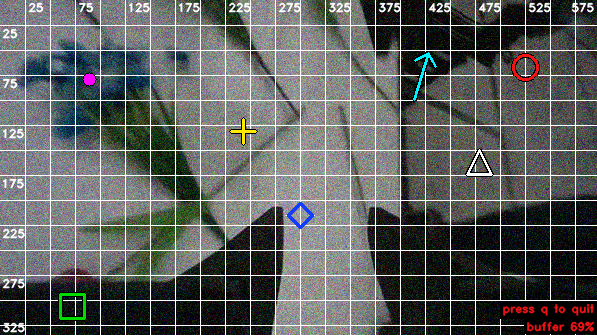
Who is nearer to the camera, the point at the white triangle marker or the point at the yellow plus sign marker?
point at the yellow plus sign marker
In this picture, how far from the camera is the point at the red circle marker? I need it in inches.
105.5
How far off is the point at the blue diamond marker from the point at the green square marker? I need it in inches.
12.8
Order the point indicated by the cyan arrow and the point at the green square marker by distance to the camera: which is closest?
point at the green square marker
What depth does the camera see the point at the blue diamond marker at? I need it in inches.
14.1
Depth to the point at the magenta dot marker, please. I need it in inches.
10.4
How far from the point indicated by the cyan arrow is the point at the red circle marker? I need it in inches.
108.0
